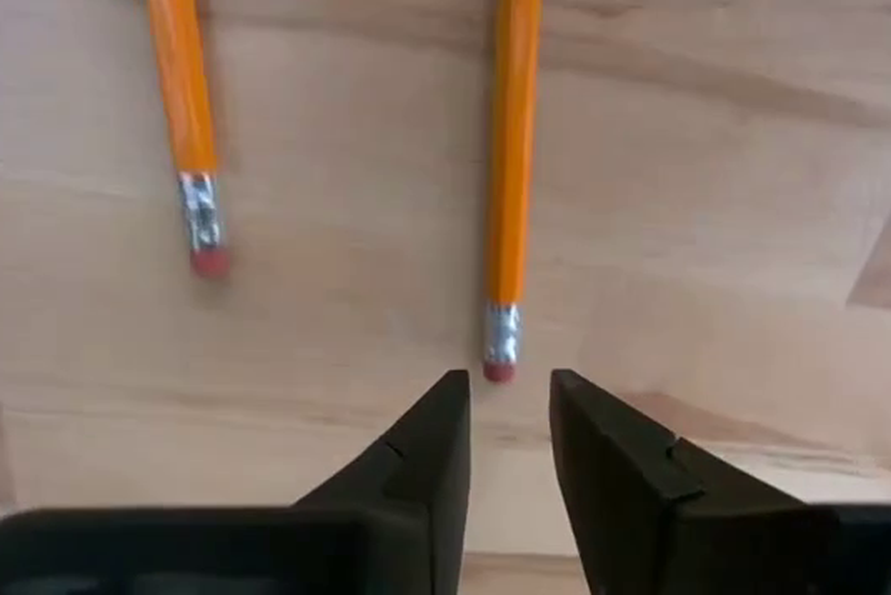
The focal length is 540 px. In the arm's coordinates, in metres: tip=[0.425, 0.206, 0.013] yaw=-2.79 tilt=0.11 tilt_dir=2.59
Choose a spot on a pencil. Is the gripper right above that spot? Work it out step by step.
Pencil: at (187, 135)
Going straight down, the gripper lands at: (510, 355)
Offset right in the image: about -0.059 m
Offset up in the image: about 0.049 m
Image right, in the arm's axes = (cos(yaw), sin(yaw)) = (cos(-2.79), sin(-2.79)) = (-0.939, -0.344)
Image up, in the arm's axes = (-sin(yaw), cos(yaw)) = (0.344, -0.939)
Move = offset right * image right + offset up * image up = -0.059 * (-0.939, -0.344) + 0.049 * (0.344, -0.939) = (0.072, -0.026) m
New position = tip + move = (0.425, 0.206) + (0.072, -0.026) = (0.497, 0.180) m
Distance to move = sqrt(0.072^2 + (-0.026)^2) = 0.077 m
Lined up (within 0.02 m)? 0.077 >= 0.02, so no
